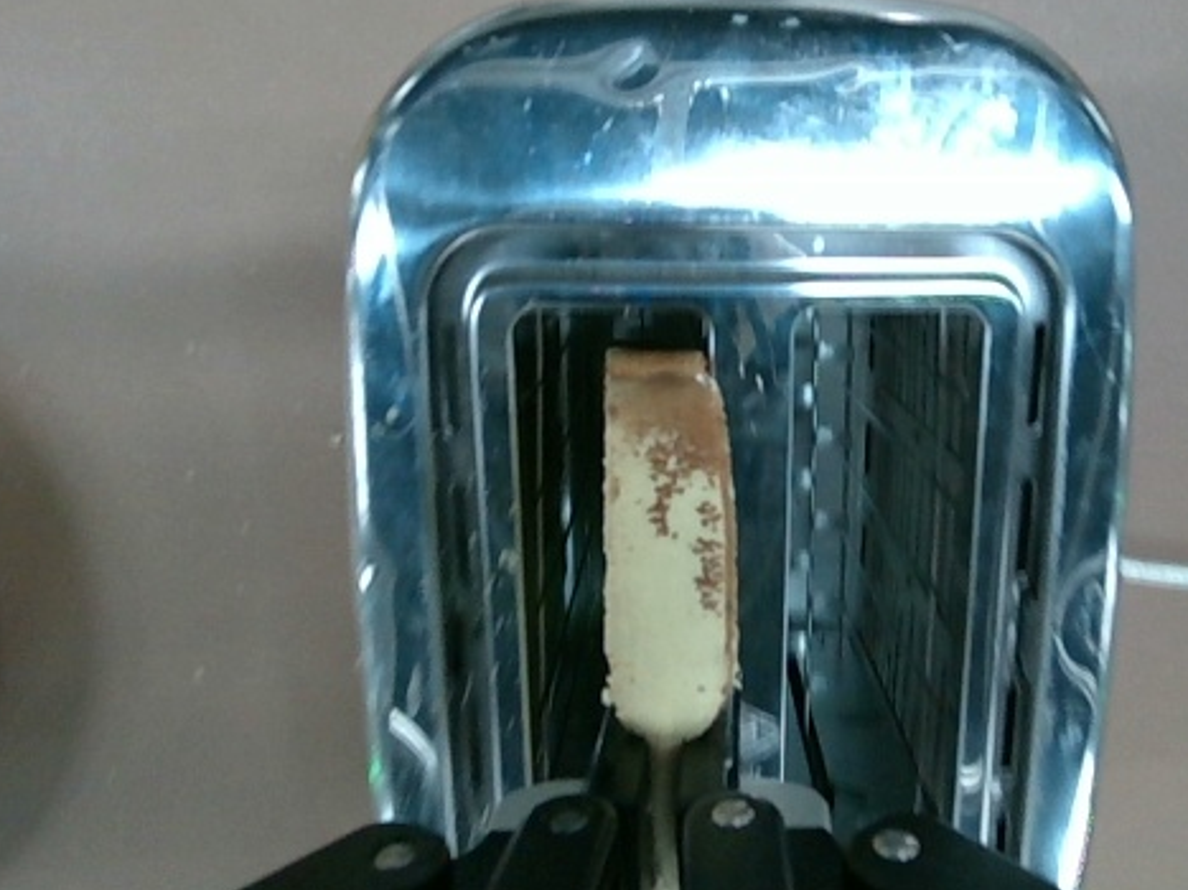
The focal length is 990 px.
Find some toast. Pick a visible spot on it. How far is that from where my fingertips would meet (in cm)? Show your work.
Where the fingertips would meet: pixel (673, 738), depth ≈ 16.4 cm
Toast: pixel (672, 530), depth ≈ 14.6 cm
Ahead = object depth - fingertip depth = 14.6 - 16.4 = -1.8 cm
Right of the fingertips ≈ 0.1 cm
Down from the fingertips ≈ -3.7 cm
Total distance = sqrt(ahead^2 + right^2 + down^2) = sqrt((-1.8)^2 + 0.1^2 + (-3.7)^2) = 4.1 cm
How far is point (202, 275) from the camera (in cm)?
34.7
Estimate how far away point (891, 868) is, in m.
0.10
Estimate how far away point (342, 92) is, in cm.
33.8
